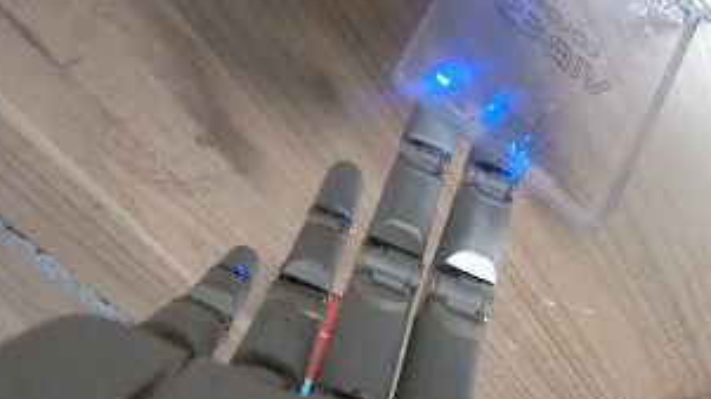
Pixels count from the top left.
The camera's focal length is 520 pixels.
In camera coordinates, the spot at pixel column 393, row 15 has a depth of 18.4 cm.
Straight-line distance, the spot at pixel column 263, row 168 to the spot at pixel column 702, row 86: 16.8 cm.
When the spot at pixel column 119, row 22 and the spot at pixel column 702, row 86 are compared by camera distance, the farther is the spot at pixel column 119, row 22.
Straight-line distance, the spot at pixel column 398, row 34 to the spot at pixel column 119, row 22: 10.6 cm.
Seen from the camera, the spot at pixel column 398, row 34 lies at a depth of 18.7 cm.
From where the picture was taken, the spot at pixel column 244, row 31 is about 20.1 cm away.
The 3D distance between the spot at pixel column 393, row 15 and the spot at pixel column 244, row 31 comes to 5.5 cm.
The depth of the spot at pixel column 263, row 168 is 23.5 cm.
